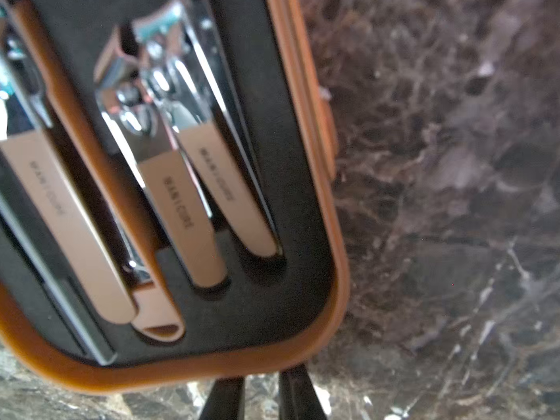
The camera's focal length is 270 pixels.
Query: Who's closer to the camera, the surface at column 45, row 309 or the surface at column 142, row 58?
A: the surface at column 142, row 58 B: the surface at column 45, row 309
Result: A: the surface at column 142, row 58
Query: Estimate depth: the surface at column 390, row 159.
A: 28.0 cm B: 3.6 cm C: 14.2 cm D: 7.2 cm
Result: D: 7.2 cm
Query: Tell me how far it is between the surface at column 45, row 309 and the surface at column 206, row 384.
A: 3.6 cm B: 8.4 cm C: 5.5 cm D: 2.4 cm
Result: C: 5.5 cm
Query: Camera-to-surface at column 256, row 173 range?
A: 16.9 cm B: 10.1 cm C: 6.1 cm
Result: C: 6.1 cm
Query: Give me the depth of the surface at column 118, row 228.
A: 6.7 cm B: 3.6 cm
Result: A: 6.7 cm
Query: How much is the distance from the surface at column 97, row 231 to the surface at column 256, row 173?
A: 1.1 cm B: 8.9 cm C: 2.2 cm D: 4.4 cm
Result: D: 4.4 cm
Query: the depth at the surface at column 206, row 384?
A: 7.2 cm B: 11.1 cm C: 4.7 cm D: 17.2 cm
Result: A: 7.2 cm
